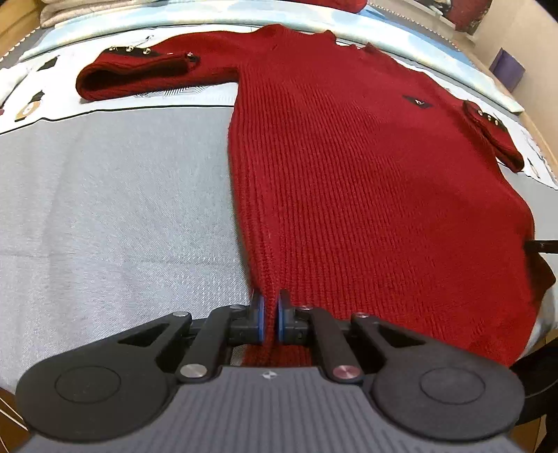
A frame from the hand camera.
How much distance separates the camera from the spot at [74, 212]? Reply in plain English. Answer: Seen from the camera, the spot at [74, 212] lies at a depth of 0.175 m.
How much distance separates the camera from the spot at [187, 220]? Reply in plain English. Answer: Seen from the camera, the spot at [187, 220] lies at a depth of 0.190 m.
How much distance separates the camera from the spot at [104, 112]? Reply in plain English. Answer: Seen from the camera, the spot at [104, 112] lies at a depth of 0.237 m.
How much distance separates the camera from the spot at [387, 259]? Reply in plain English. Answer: Seen from the camera, the spot at [387, 259] lies at a depth of 0.200 m.
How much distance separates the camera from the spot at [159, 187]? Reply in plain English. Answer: Seen from the camera, the spot at [159, 187] lies at a depth of 0.199 m.
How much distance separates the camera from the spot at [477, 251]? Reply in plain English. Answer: Seen from the camera, the spot at [477, 251] lies at a depth of 0.224 m.
